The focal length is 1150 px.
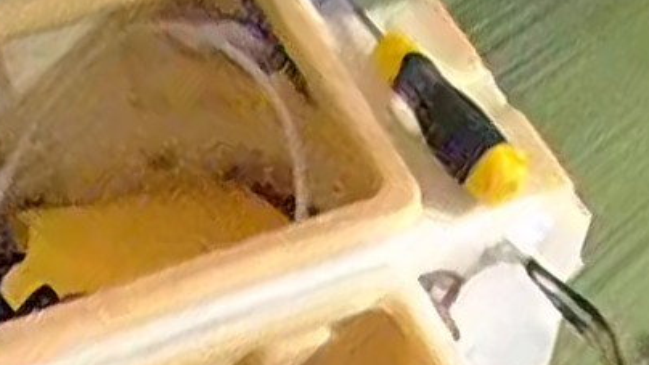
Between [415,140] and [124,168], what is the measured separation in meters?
0.271

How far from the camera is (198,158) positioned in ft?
2.371

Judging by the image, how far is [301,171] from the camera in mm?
571

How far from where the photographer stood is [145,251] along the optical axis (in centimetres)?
75.3

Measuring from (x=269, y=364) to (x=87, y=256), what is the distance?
0.946 ft

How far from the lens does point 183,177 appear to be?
731 millimetres

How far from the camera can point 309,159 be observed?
55.6 cm

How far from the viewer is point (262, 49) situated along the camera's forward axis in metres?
0.609

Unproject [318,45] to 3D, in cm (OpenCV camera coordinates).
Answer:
(-0.2, -6.5, 55.3)

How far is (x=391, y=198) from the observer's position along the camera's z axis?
500 mm

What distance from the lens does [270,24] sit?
1.937ft

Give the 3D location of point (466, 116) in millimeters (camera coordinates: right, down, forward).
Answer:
(64, -29, 514)

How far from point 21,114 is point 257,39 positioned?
15.7 cm

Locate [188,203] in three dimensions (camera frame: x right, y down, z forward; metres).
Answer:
(-0.086, 0.014, 0.740)

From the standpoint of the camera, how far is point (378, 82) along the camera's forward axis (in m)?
0.545
